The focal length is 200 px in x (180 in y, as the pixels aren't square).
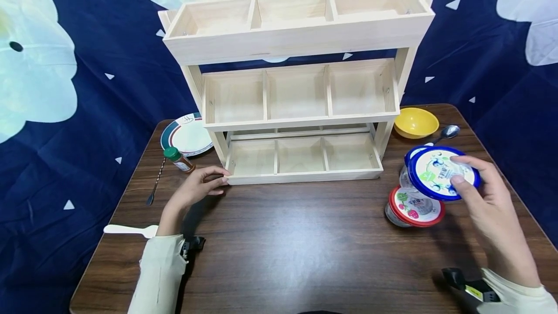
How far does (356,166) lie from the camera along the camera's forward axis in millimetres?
567

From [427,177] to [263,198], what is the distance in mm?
358

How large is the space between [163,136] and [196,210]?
314mm

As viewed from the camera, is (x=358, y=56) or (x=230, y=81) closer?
(x=230, y=81)

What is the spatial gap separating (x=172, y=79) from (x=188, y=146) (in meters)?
0.229

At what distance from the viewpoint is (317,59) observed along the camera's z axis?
51.5 centimetres

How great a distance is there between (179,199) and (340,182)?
0.383 meters

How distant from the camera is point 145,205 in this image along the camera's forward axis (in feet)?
1.805

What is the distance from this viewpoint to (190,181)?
45.7 centimetres

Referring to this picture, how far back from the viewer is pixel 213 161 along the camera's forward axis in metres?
0.617

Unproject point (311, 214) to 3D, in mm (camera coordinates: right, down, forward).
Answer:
(60, 156, 500)

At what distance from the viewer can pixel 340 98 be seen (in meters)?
0.457

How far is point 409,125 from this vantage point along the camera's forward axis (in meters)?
0.597

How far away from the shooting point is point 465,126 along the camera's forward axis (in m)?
0.617

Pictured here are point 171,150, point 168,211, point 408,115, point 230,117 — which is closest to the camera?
point 168,211

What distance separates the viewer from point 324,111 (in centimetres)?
45.6

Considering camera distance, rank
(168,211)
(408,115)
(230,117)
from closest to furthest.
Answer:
(168,211)
(230,117)
(408,115)

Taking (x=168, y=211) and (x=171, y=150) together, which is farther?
(x=171, y=150)

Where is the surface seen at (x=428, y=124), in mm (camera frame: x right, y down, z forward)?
(394, -98, 565)

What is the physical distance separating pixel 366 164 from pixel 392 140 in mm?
125

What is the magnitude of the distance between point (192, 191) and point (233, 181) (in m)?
0.115

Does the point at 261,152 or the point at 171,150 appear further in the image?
the point at 261,152

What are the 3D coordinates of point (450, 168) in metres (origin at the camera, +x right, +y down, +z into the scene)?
(0.266, 0.021, 0.330)
